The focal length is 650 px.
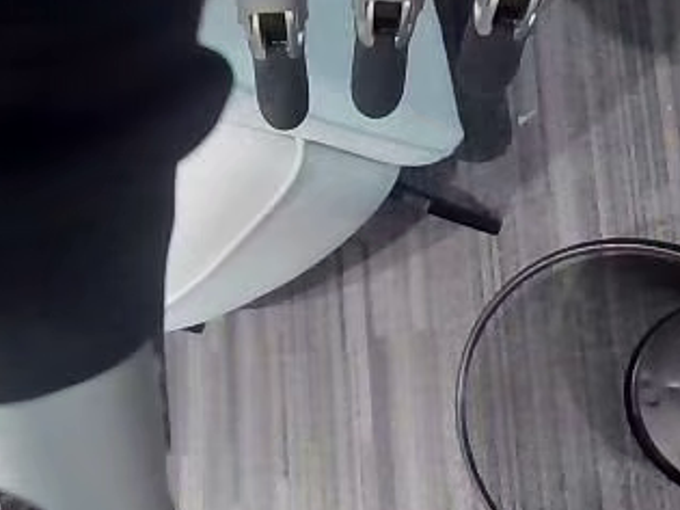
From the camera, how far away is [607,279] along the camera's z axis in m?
0.669

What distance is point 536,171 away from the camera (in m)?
0.742

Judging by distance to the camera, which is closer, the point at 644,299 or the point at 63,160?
the point at 63,160

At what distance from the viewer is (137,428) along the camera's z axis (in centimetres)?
6.4

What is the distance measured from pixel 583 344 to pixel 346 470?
378 millimetres

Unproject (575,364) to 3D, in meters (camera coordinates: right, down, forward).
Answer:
(0.237, 0.111, 0.687)

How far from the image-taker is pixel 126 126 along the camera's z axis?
0.170ft

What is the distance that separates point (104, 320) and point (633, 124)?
703mm

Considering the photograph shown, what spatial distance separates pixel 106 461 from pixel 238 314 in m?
1.066

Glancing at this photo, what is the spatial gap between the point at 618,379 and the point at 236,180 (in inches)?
16.32

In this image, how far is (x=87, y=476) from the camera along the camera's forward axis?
0.062 m

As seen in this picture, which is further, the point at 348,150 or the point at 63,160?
the point at 348,150

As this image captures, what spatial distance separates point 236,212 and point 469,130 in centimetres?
36.9

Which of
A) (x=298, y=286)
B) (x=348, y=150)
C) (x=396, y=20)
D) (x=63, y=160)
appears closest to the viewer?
(x=63, y=160)

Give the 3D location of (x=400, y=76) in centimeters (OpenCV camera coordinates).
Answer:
(1.5, -4.7, 17.6)

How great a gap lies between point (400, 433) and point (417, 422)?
0.031 meters

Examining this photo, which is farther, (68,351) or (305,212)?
(305,212)

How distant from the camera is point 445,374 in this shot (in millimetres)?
800

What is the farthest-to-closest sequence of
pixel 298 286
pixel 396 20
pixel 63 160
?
pixel 298 286 → pixel 396 20 → pixel 63 160

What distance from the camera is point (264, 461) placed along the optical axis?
1.023 m

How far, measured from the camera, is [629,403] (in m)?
0.643

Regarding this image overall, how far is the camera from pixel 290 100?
0.552 ft

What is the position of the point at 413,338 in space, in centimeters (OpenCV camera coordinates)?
(9.0, 10.5, 83.8)
